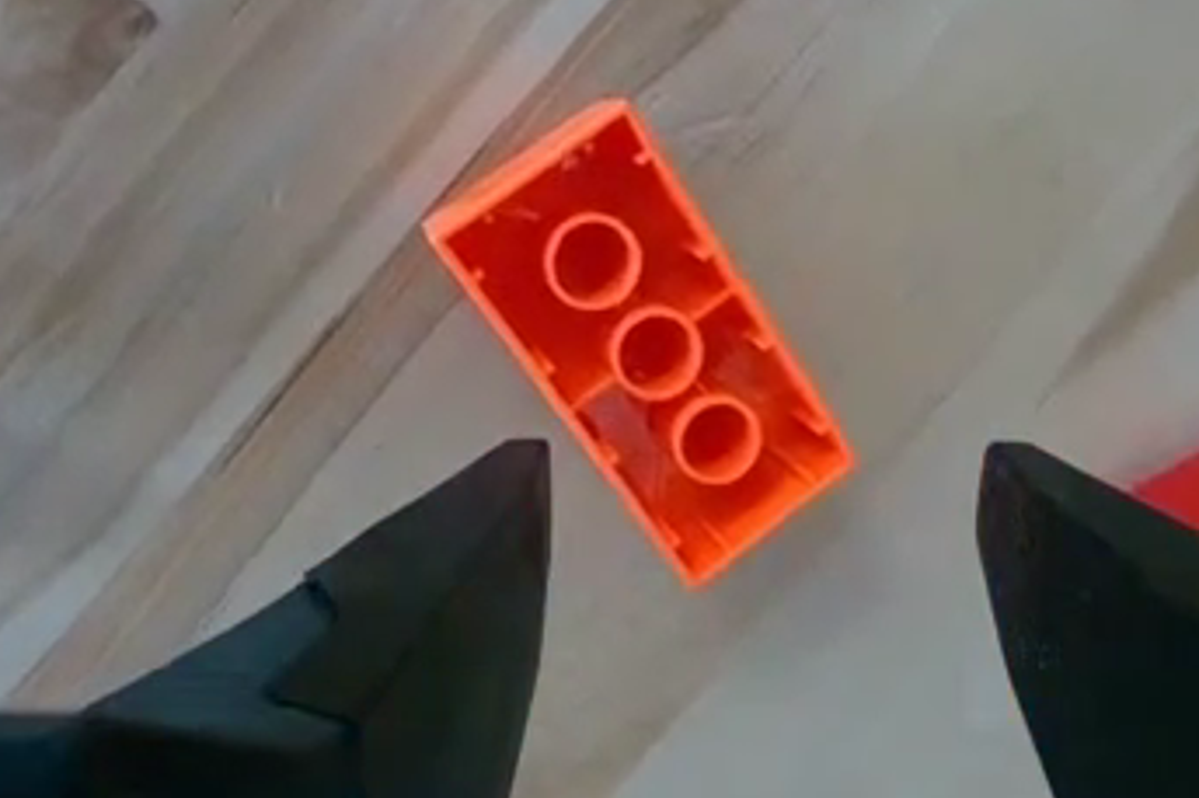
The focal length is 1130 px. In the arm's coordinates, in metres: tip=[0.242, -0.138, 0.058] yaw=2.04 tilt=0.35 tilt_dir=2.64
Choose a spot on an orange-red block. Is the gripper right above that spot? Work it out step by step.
Orange-red block: at (576, 242)
Where the gripper would land: (645, 383)
Error right in the image ≈ -0.009 m
Error up in the image ≈ 0.020 m
Image right, in the arm's axes = (cos(yaw), sin(yaw)) = (cos(2.04), sin(2.04)) = (-0.452, 0.892)
Image up, in the arm's axes = (-sin(yaw), cos(yaw)) = (-0.892, -0.452)
Move = error right × image right + error up × image up = -0.009 × (-0.452, 0.892) + 0.020 × (-0.892, -0.452) = (-0.014, -0.017) m
Target = tip + move = (0.242, -0.138) + (-0.014, -0.017) = (0.228, -0.155) m
Length of the move = √((-0.014)² + (-0.017)²) = 0.022 m
Lined up (within 0.02 m)? 0.022 ≥ 0.02, so no
